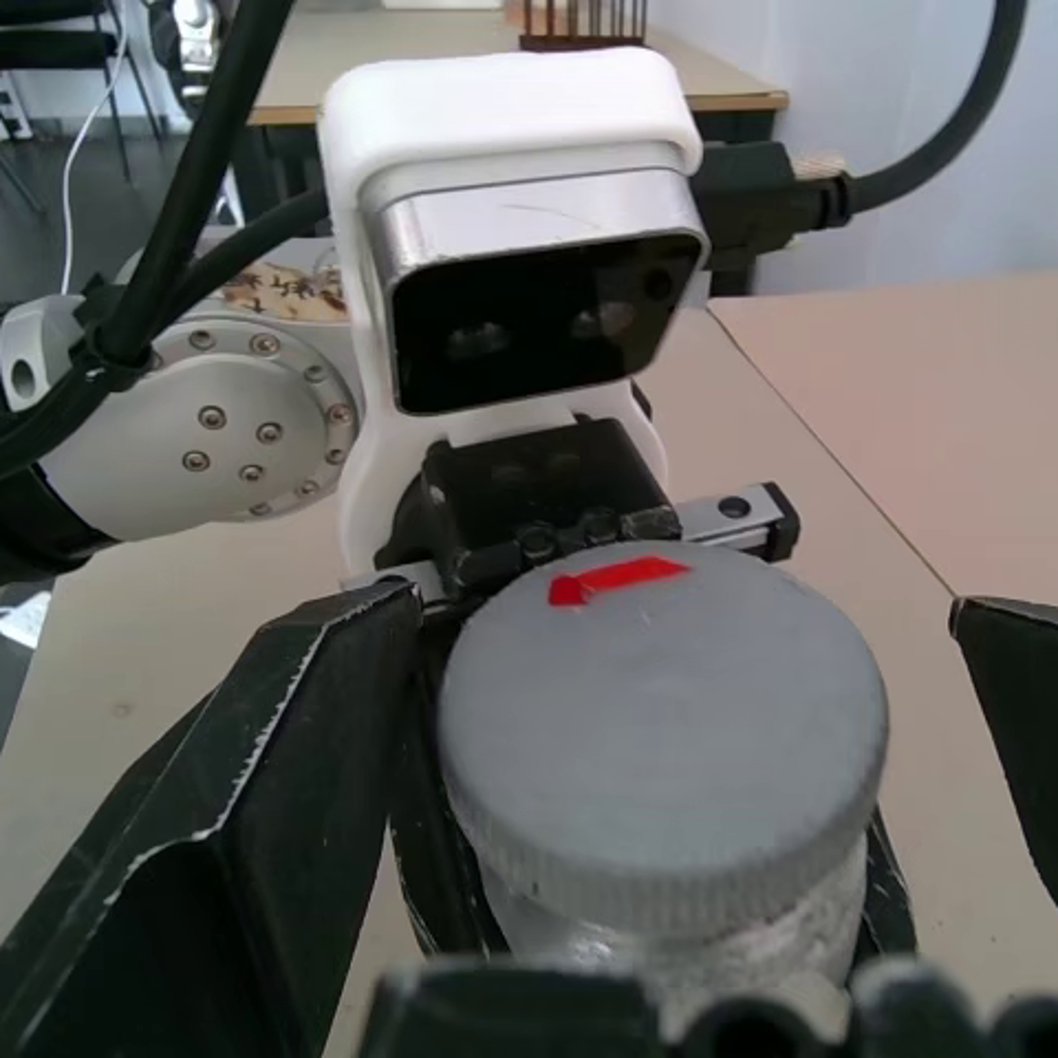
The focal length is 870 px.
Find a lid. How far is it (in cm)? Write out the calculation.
Location: (668, 719)
Opposite edges: (439, 724), (885, 751)
Span in the image = √((885 − 439)² + (751 − 724)²) = 447 px
Physical span ≈ 4.3 cm
Depth = focal length × physical span / span in the image = 870 × 4.3 / 447 = 8.4 cm
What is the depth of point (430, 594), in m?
0.128
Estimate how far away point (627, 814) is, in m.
0.076
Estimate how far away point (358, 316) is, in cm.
12.7
